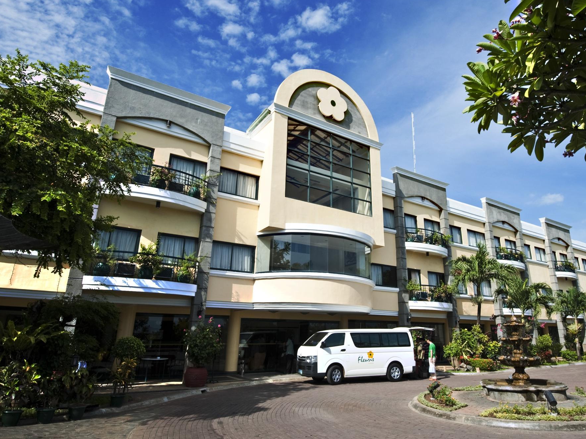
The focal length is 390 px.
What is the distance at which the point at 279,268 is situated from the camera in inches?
710

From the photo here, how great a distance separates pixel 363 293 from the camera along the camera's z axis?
19.5 metres

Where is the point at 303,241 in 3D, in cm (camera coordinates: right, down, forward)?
(49, 105, 1846)

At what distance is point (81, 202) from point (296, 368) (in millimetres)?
13473

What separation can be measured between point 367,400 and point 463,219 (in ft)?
68.8

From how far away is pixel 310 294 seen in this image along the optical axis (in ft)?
57.6

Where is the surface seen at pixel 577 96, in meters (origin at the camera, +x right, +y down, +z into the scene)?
(3.23, -1.40, 4.47)

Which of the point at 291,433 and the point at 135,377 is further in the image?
the point at 135,377

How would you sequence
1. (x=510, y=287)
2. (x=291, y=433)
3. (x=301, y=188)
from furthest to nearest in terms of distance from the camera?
(x=510, y=287), (x=301, y=188), (x=291, y=433)

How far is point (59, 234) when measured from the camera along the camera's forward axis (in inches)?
366

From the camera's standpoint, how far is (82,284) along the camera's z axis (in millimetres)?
14253

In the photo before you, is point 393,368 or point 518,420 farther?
point 393,368

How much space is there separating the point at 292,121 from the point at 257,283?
8640mm

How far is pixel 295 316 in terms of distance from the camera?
20078mm

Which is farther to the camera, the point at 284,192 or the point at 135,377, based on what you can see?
the point at 284,192

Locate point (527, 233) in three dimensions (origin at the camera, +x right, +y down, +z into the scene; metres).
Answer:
(20.23, 1.23, 33.98)

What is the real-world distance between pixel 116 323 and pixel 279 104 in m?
12.6

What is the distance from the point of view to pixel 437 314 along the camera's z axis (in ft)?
82.0

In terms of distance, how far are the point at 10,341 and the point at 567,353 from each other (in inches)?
1331

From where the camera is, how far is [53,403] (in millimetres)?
9546

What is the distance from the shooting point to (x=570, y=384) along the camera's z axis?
16278mm

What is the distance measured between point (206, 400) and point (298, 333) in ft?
28.5

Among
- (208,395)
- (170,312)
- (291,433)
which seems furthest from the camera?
(170,312)
